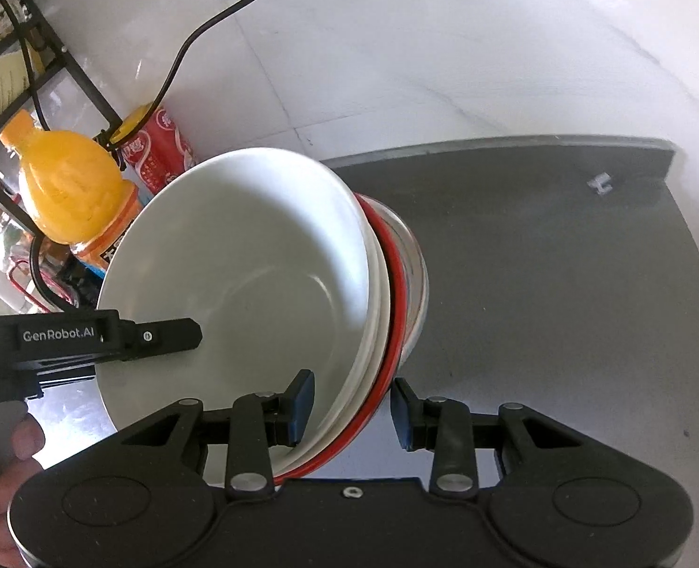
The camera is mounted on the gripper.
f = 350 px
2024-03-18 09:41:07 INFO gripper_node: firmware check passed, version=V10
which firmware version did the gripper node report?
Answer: The gripper node reported firmware version V10.
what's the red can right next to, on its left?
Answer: A bottle of orange drink
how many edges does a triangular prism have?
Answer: 9 edges
In this picture, how far from the camera is the dark grey table at x=554, y=292? A rough figure will do.
Answer: Relative to the camera, the dark grey table at x=554, y=292 sits at a depth of 27cm.
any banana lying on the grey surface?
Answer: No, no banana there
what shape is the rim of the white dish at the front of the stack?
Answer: Round
Can you tell how far pixel x=234, y=558 is from the camera? A rough figure will do.
Answer: The range from the camera to pixel x=234, y=558 is 4cm.
